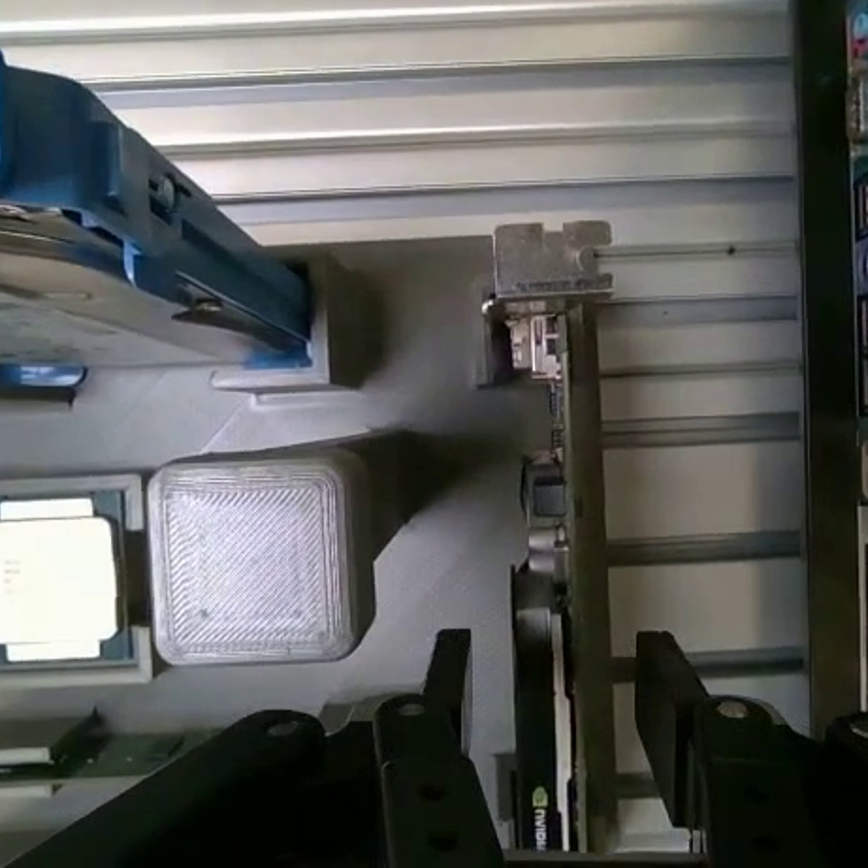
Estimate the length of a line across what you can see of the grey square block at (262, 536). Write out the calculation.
True span ≈ 2.9 cm
Edges: (258, 452), (270, 663)
Span in the image = √((270 − 258)² + (663 − 452)²) = 211 px
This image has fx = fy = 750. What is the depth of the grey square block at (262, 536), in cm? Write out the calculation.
Distance from the camera = focal length × true span ÷ span in the image = 750 × 2.9 ÷ 211 = 10.3 cm
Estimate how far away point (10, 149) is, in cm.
8.0
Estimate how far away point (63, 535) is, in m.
0.223
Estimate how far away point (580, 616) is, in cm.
16.6
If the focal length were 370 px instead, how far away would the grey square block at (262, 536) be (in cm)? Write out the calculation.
Distance from the camera = focal length × true span ÷ span in the image = 370 × 2.9 ÷ 211 = 5.1 cm
